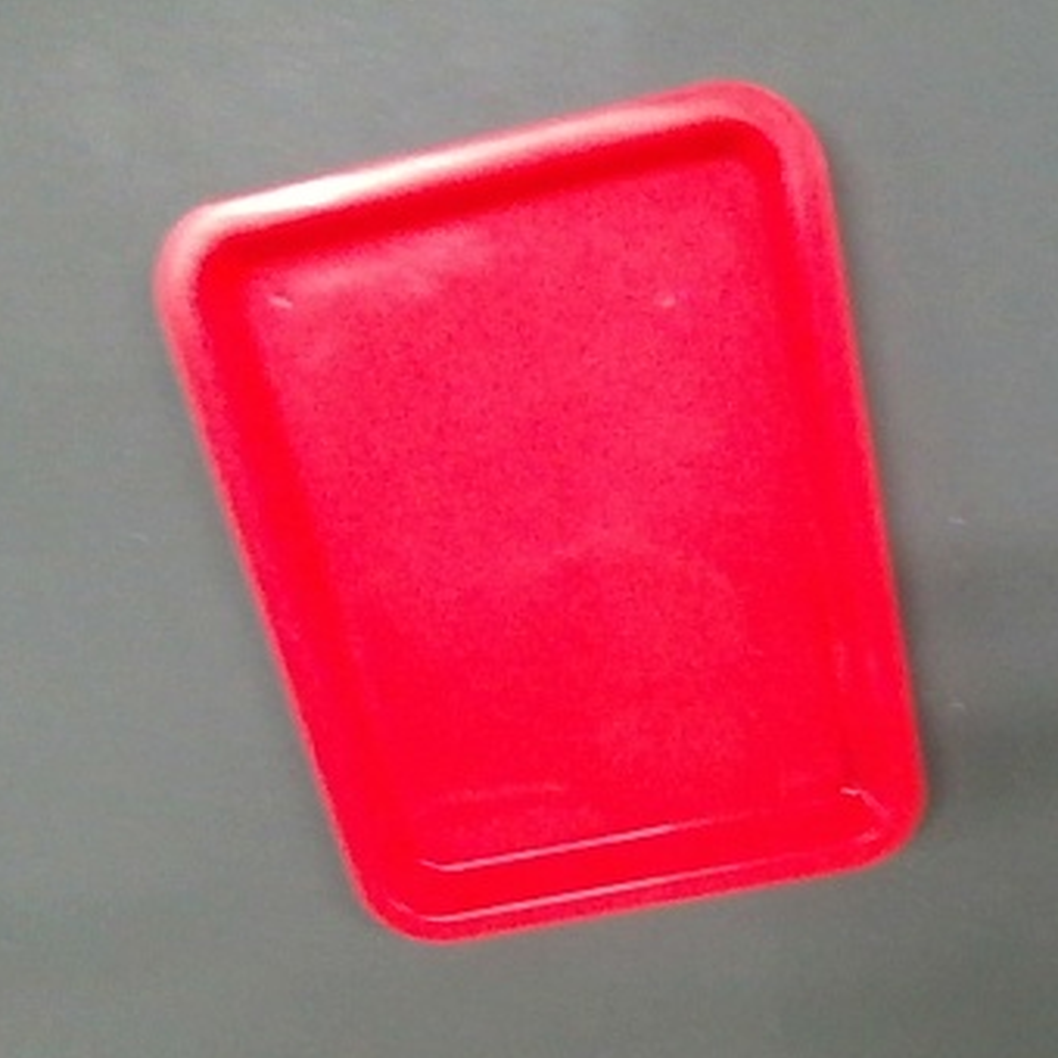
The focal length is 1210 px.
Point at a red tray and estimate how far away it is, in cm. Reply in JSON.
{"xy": [527, 396], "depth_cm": 51.3}
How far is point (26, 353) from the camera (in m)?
0.502
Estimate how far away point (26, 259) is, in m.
0.490
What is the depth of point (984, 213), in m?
0.487
